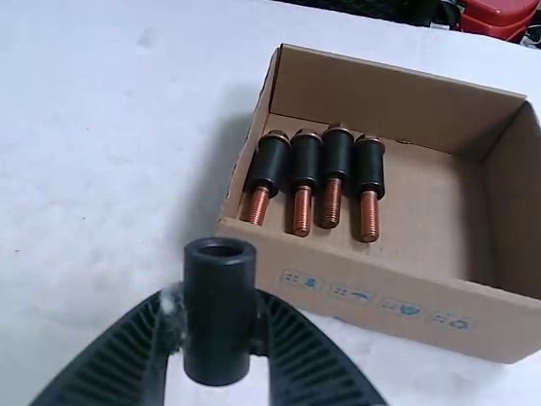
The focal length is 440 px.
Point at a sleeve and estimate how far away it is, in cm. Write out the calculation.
Pixel: (219, 308)
Endpoints: (221, 238), (221, 386)
Apparent span = 386 − 238 = 148 px
Physical span ≈ 4.2 cm
Distance from the camera = focal length × physical span / apparent span = 440 × 4.2 / 148 = 12.5 cm
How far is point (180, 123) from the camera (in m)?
0.279
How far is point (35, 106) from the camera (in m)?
0.283
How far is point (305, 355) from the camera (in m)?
0.102
